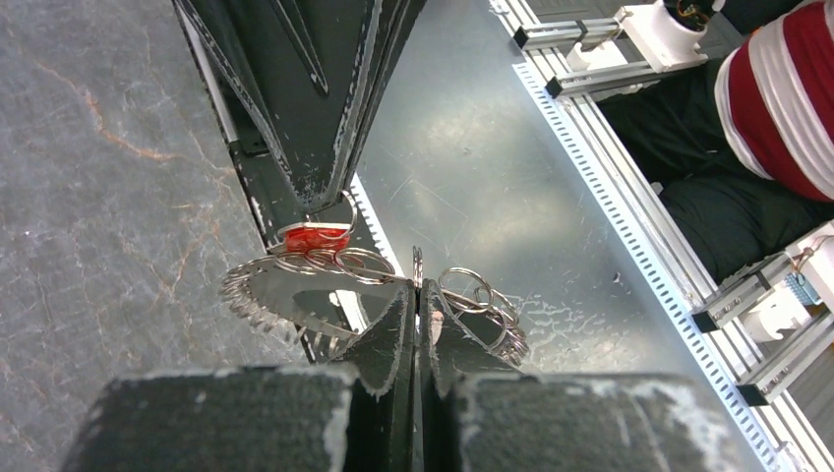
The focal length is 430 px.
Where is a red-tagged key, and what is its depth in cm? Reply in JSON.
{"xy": [308, 236], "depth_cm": 14.7}
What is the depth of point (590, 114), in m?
0.720
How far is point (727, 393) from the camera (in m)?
0.569
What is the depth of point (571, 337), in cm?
52.9
